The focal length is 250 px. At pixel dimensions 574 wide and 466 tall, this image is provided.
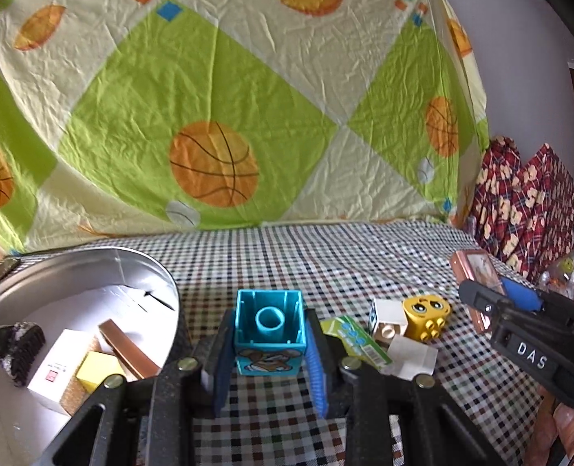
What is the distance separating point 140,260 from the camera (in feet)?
0.75

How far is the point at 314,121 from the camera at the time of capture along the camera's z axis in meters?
0.43

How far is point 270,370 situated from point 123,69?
470mm

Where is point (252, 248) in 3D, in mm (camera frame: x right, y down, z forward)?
(-57, 25, 409)

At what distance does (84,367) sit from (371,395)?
0.642 feet

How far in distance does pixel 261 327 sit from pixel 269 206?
38.0 cm

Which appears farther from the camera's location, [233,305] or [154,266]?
[233,305]

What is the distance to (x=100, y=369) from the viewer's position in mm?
124

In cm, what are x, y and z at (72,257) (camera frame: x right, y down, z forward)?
(-26.0, 2.3, 22.0)

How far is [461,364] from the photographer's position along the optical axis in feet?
0.59

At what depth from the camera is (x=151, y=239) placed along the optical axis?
0.42 meters

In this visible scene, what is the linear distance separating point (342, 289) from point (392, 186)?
0.33m

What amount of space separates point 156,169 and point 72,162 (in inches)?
7.07

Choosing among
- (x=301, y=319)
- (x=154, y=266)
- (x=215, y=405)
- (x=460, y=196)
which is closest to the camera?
(x=215, y=405)

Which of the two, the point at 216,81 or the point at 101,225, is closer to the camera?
the point at 216,81

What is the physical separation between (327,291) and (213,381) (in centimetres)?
25.0

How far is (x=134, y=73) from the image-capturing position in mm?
295

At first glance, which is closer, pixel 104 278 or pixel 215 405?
pixel 215 405

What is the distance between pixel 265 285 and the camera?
0.31 m

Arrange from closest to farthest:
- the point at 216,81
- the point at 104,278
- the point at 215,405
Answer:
the point at 215,405 < the point at 104,278 < the point at 216,81

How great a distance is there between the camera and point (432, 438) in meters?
0.04

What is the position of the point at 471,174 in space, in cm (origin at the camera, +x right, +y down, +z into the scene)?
(58.7, -19.9, 62.0)

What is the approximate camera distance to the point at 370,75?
0.42 metres
